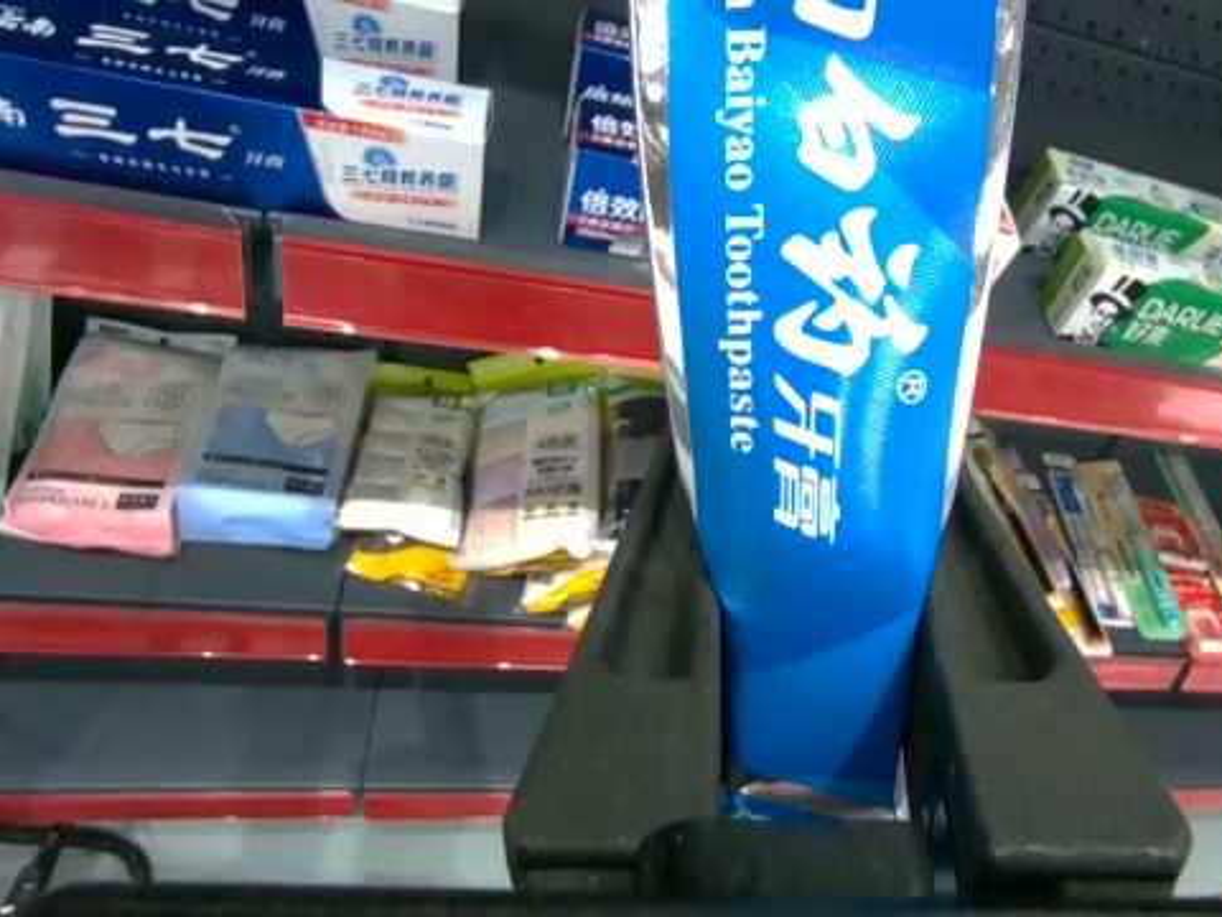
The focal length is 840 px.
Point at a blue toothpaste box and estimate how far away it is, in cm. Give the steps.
Pixel: (604, 225)
Edge pixels: (602, 251), (613, 106)
Size in the image = √((613 − 602)² + (251 − 106)²) = 145 px
Physical size ≈ 6.6 cm
Depth = focal length × physical size / size in the image = 840 × 6.6 / 145 = 38.2 cm
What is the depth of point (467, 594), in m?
0.739
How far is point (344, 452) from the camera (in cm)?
73.7
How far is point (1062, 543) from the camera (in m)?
0.934
